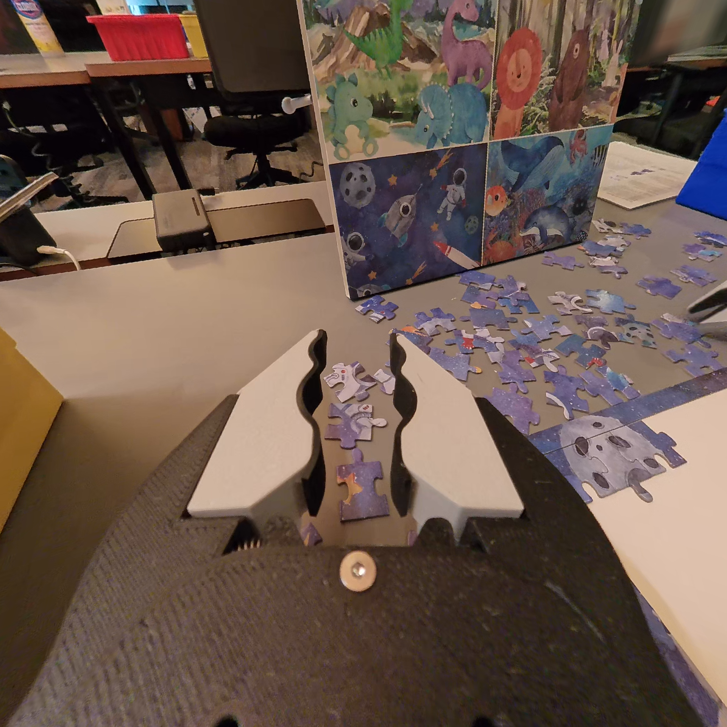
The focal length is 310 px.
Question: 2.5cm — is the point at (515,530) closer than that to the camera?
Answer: No

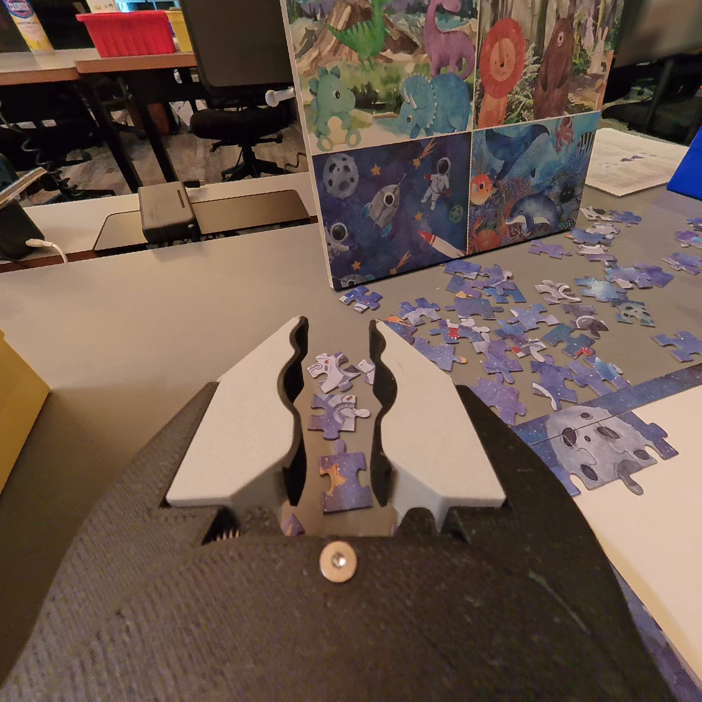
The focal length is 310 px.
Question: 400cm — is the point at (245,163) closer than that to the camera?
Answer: Yes

